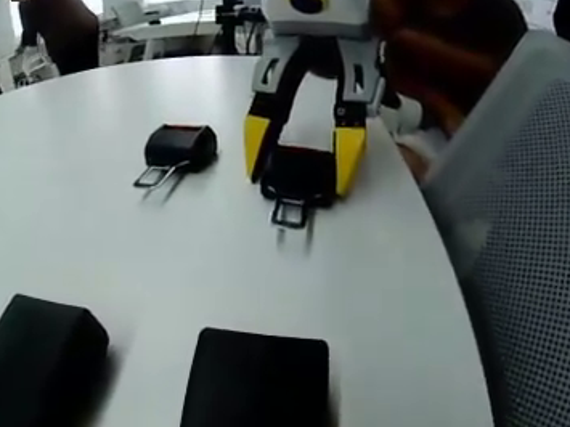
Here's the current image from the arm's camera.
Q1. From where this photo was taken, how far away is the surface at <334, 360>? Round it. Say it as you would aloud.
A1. Fourteen centimetres.

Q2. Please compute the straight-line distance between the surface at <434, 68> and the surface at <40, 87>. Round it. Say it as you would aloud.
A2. Ninety-six centimetres.

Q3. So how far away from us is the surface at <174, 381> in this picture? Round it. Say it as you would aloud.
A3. Thirteen centimetres.

